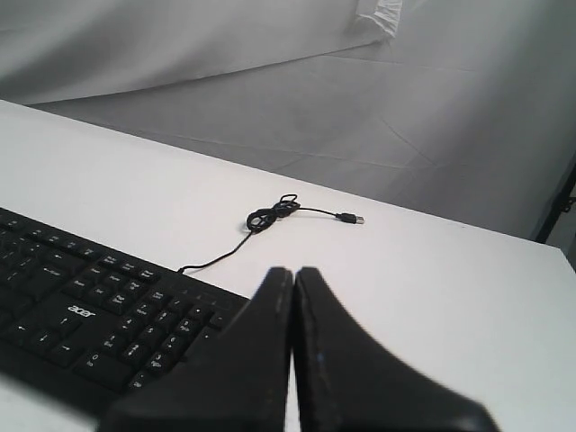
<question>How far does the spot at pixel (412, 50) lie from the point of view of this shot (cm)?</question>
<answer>90.6 centimetres.</answer>
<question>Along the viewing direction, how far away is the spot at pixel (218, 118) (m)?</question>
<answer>1.092 metres.</answer>
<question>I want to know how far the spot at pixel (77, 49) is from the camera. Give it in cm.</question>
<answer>110.4 centimetres.</answer>
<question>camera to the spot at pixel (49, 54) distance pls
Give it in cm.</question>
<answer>111.9 centimetres.</answer>
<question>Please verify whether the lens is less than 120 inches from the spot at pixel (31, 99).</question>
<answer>Yes.</answer>
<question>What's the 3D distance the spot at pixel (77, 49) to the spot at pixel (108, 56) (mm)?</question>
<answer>80 millimetres.</answer>
